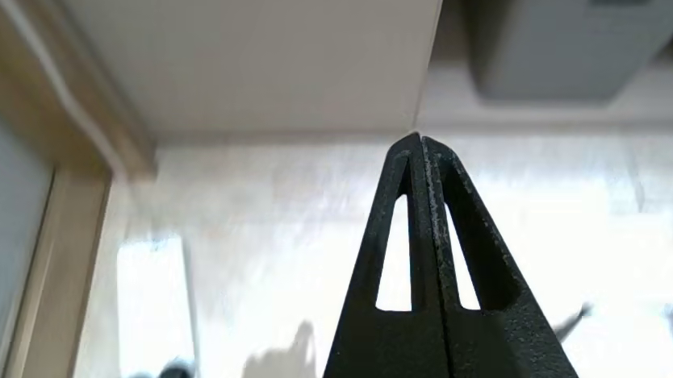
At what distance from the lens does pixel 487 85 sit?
0.817 m

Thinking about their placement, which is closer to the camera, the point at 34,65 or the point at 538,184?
the point at 34,65

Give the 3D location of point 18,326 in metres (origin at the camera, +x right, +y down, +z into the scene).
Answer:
(-0.390, 0.168, 0.680)

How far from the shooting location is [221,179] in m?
0.871

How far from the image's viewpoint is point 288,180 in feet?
2.839

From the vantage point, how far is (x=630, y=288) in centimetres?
77.1

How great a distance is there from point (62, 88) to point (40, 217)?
23.8 centimetres

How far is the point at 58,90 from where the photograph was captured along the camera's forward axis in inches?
22.59

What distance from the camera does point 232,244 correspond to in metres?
0.827

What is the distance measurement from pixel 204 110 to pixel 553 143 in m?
0.569

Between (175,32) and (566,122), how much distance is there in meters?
0.621

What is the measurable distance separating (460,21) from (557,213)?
371 millimetres

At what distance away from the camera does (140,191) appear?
0.870m

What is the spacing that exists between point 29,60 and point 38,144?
0.425 ft

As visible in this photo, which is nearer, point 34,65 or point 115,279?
point 34,65

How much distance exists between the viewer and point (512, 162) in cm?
86.3

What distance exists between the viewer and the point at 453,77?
879 mm

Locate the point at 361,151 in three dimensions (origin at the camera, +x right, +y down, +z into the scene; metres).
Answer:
(0.039, -0.064, 0.880)

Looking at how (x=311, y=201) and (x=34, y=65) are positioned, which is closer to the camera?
(x=34, y=65)

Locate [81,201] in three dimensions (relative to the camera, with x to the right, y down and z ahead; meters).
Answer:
(-0.371, 0.017, 0.795)

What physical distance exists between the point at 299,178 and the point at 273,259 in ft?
0.457
